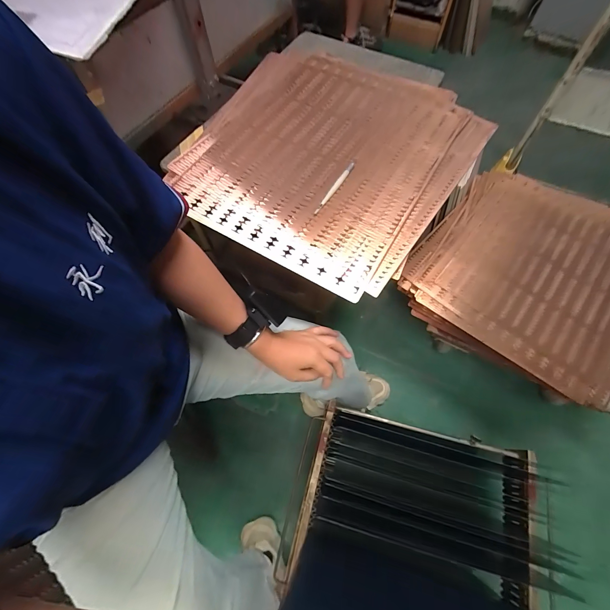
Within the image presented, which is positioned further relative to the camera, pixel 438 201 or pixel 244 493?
pixel 244 493

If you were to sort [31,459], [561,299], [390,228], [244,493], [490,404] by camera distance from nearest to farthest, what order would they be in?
[31,459], [390,228], [561,299], [244,493], [490,404]

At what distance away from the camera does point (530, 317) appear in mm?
704

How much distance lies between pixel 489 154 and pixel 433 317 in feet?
3.248

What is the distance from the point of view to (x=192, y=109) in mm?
910

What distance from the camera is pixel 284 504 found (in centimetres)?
81.5

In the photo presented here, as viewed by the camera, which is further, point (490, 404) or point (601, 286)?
point (490, 404)

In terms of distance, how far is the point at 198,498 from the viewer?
0.804m

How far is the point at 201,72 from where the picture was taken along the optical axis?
60.8 cm

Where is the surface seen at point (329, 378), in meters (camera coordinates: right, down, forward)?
(0.040, 0.119, 0.485)

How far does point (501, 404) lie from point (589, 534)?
0.344 metres

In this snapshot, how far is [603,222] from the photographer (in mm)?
849

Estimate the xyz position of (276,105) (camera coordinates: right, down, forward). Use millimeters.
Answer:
(-59, -419, 637)

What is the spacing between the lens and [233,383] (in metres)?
0.509

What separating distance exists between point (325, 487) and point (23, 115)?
71.0cm

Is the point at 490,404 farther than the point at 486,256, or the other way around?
the point at 490,404

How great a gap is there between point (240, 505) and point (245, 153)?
0.863m

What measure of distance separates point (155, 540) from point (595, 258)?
3.612ft

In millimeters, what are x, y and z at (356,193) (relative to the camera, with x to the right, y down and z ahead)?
(93, -201, 544)

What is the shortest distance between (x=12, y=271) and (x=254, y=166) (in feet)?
1.555

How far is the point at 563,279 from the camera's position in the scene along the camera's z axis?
73.4cm

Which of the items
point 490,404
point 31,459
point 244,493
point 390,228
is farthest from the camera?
point 490,404

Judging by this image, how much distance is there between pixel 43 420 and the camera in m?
0.193
